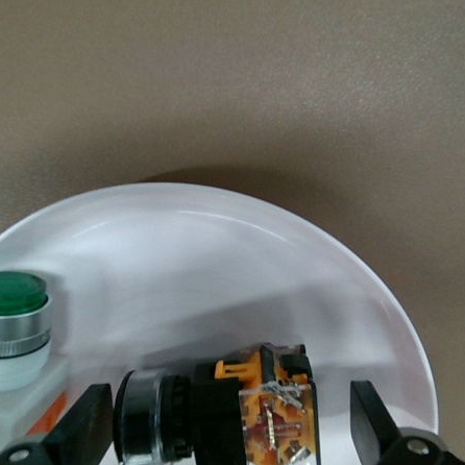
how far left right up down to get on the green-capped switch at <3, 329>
left 6.9 cm / up 3.7 cm
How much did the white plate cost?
I can't tell its price from a photo.
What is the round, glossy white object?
It's a plate.
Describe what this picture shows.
A white plate on a brownish surface holds a green-capped push-button part and a black part with a clear and orange body, with dark gripper fingers at the bottom edge.
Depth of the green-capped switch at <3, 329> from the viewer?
12.5 cm
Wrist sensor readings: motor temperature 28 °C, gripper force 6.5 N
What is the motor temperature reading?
The motor temperature is 28 °C.
